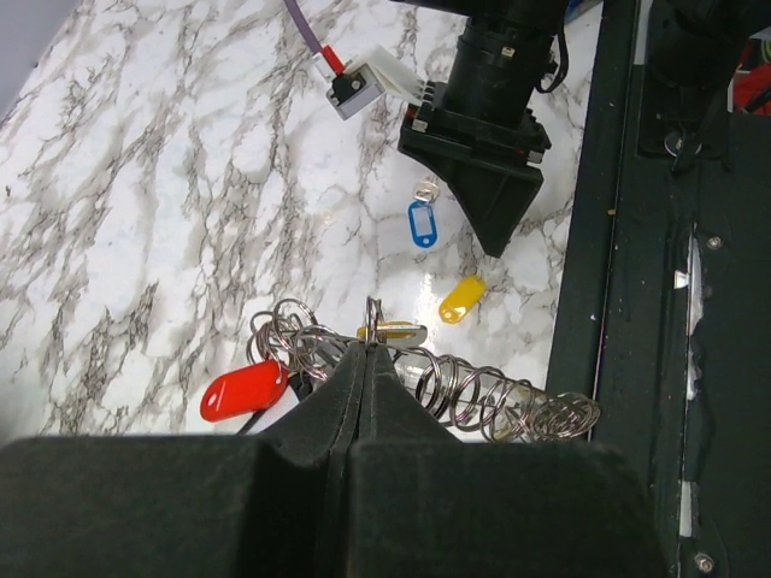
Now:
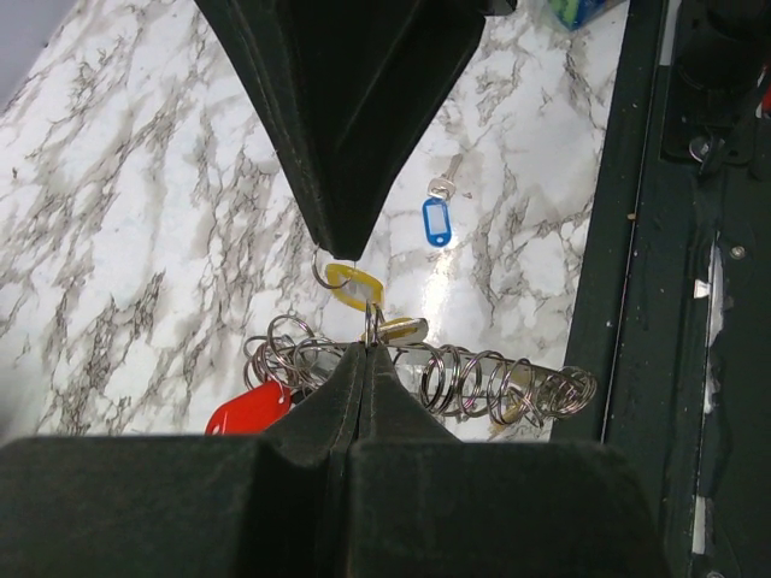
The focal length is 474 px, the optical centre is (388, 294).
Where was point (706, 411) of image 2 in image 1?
[689, 397]
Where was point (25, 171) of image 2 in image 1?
[18, 189]
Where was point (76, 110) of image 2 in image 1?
[67, 127]
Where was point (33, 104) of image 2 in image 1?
[24, 123]
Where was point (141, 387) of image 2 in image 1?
[138, 396]
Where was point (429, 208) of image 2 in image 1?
[414, 211]
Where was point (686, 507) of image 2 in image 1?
[672, 492]
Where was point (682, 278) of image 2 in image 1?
[662, 270]
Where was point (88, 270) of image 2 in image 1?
[83, 283]
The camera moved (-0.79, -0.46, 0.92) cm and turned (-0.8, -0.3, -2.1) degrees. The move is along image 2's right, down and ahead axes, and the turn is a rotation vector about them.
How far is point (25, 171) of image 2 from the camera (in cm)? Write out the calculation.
Same point in image 1: (18, 189)
Lens distortion: small
Corrected for the turn = (18, 189) rotated by (0.8, 0.3, 2.1) degrees = (25, 169)
Parallax in y = 169 - 171 = -2 px, too small to triangulate
Depth: about 54.0 cm
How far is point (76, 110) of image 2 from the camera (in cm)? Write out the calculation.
Same point in image 1: (67, 127)
Lens distortion: small
Corrected for the turn = (67, 127) rotated by (0.8, 0.3, 2.1) degrees = (75, 108)
Parallax in y = 108 - 110 = -2 px, too small to triangulate
Depth: about 56.5 cm
